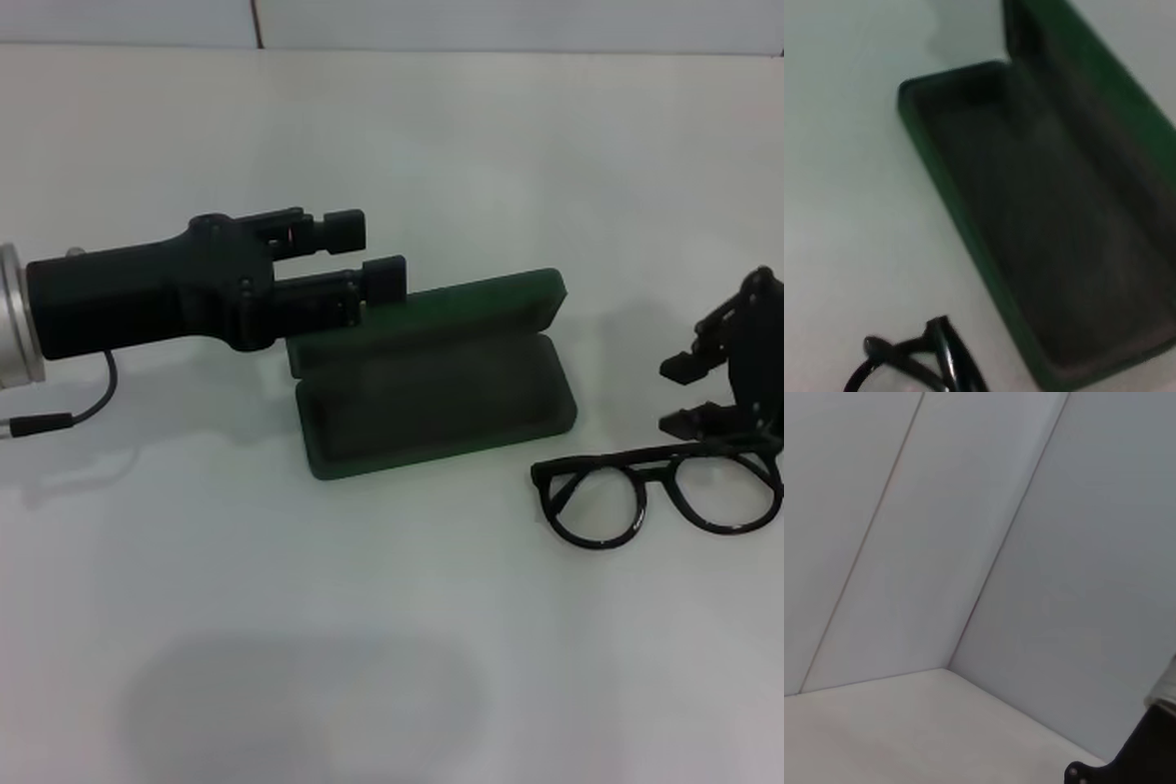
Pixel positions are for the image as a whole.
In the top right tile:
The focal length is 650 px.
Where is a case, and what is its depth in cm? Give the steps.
Location: (1080, 231)
Opposite edges: (972, 256), (1159, 109)
Apparent span = √((1159 − 972)² + (256 − 109)²) = 238 px
True span ≈ 10.0 cm
Depth = focal length × true span ÷ apparent span = 650 × 10.0 ÷ 238 = 27.3 cm
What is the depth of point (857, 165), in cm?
31.1
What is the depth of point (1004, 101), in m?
0.33
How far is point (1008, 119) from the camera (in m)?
0.32
